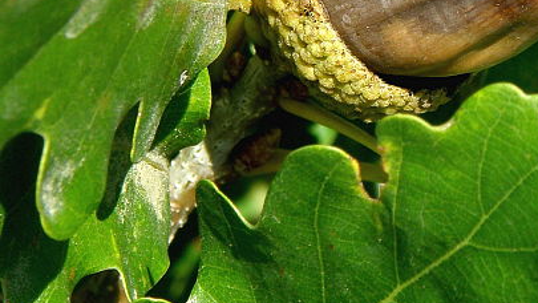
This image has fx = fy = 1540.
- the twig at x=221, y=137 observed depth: 13.2 centimeters
